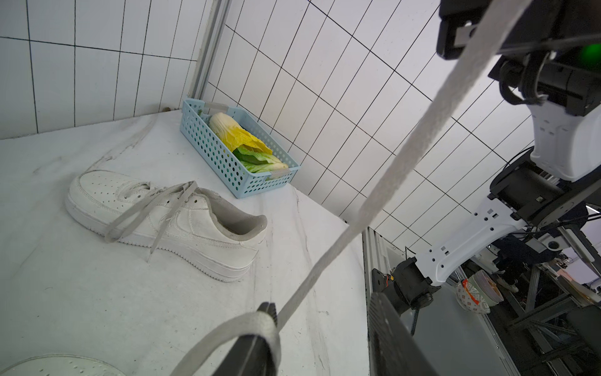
**Question:** Splitting the image down the middle and listing items per half, on which half's list, left or right, does the shoe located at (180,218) not appear?
**Answer:** right

**Question:** Suppose you stand behind the camera facing the same way. Which shoulder, left or right, is the shoe farther from?
**Answer:** right

